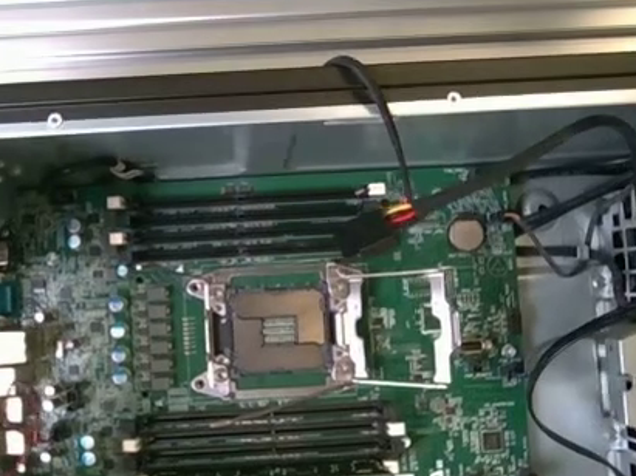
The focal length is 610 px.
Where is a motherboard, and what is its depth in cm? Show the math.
Location: (214, 354)
Edges: (30, 377), (522, 363)
Span in pixels = sqrt((522 - 30)^2 + (377 - 363)^2) = 492 px
True span: about 28.7 cm
Distance from the camera = focal length * true span / span in pixels = 610 * 28.7 / 492 = 35.6 cm
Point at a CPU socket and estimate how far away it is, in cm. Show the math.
Location: (282, 339)
Edges: (206, 336), (356, 327)
Span in pixels = sqrt((356 - 206)^2 + (336 - 327)^2) = 150 px
True span: about 8.6 cm
Distance from the camera = focal length * true span / span in pixels = 610 * 8.6 / 150 = 35.0 cm
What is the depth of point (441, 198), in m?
0.228
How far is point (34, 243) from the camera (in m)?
0.357
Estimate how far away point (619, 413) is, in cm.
28.1
